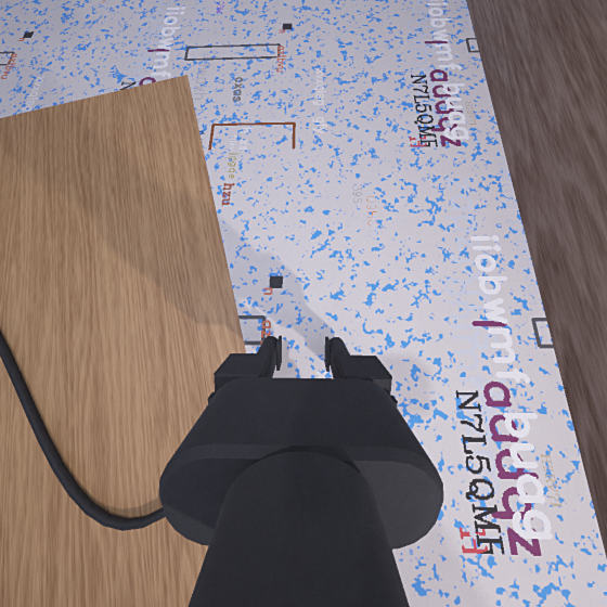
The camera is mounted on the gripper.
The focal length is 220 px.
From this vantage point, how far off is pixel column 505, row 177, in centimetres? A rough figure will do. Answer in JSON.

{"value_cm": 21}

Now determine: pixel column 95, row 236 or pixel column 331, row 41, which is farther from the camera? Answer in JSON.

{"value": "pixel column 331, row 41"}

how far between pixel column 386, row 217 and pixel column 540, row 311
Give it in centimetres. A rough figure will do. Answer in JSON.

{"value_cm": 15}

I'd like the distance from the camera to pixel column 386, row 217. Give it in centimetres. A rough figure will do. Answer in JSON.

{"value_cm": 20}

